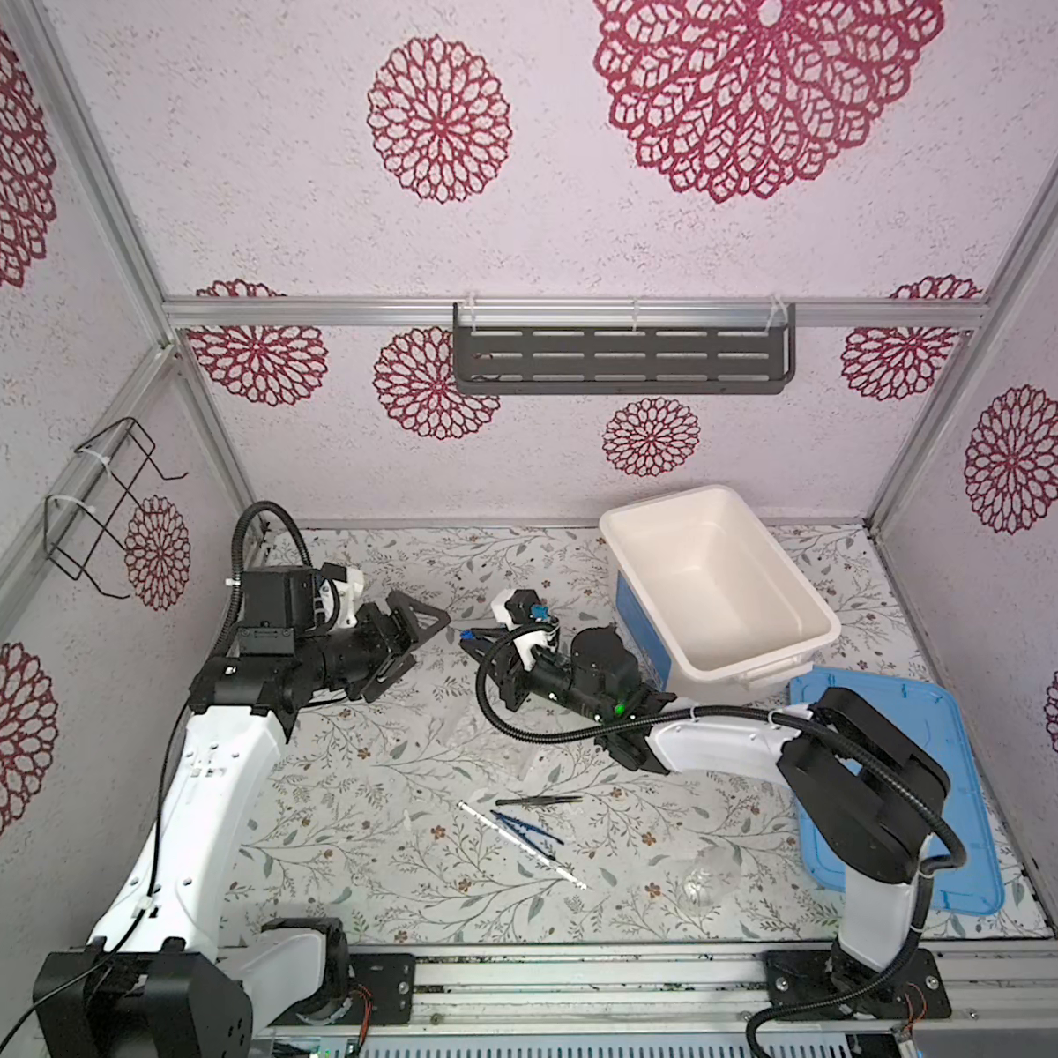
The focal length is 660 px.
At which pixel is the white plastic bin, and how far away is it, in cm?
(718, 610), 111.7 cm
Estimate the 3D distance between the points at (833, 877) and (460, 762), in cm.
51.0
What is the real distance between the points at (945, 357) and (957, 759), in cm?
61.3
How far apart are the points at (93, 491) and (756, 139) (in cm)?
90.6
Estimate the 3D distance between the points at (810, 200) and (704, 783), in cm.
79.0
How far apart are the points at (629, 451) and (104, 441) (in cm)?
79.4
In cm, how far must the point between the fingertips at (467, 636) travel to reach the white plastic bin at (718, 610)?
49.4
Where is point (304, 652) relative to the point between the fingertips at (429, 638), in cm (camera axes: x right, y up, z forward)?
-9.5, -0.2, -14.7
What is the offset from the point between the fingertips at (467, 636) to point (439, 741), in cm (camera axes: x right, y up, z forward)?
-5.6, -16.4, 13.7
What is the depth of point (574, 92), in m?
0.763
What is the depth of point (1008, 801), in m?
0.946
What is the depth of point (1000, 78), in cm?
75.4
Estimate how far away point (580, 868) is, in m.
0.846
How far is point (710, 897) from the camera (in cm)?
82.2
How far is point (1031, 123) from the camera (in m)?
0.787
